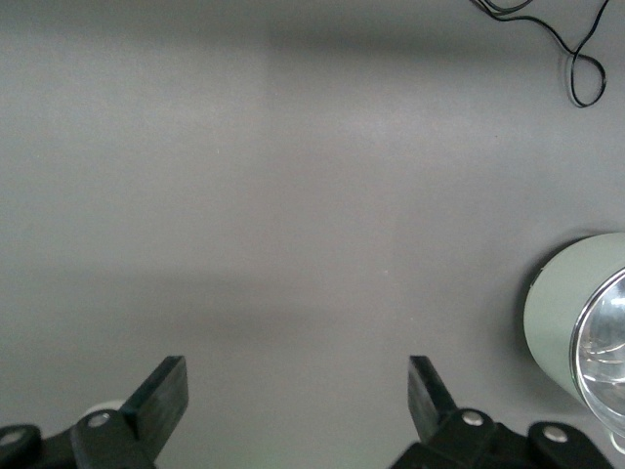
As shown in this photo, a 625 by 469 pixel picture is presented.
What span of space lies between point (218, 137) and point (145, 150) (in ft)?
0.36

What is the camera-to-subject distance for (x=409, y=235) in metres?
0.56

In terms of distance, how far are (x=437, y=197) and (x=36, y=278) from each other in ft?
2.06

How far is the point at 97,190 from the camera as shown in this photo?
1.839 feet

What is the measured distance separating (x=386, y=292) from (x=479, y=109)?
29.6 centimetres

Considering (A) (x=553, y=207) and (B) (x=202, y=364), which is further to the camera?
(B) (x=202, y=364)

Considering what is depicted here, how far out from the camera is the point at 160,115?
1.777ft

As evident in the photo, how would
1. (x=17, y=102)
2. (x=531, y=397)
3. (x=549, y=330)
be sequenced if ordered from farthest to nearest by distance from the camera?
1. (x=531, y=397)
2. (x=17, y=102)
3. (x=549, y=330)

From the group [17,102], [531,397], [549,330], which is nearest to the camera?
[549,330]

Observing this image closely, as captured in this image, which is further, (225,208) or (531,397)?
(531,397)

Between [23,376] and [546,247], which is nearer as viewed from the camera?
[546,247]

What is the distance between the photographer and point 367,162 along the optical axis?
547 mm

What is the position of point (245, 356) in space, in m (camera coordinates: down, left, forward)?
(0.190, 0.110, 0.596)

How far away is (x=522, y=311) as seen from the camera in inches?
22.70

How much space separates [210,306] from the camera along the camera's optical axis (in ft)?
1.92

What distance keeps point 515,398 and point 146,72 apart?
2.449 ft

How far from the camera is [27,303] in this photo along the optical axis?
0.59 meters

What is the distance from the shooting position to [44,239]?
1.884 feet

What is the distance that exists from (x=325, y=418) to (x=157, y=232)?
0.40 m

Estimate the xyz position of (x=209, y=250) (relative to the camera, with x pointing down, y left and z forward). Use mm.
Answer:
(22, 159, 571)

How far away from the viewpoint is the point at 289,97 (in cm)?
53.5

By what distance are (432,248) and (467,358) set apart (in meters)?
0.19

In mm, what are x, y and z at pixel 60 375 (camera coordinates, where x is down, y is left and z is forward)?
(227, 414, 608)
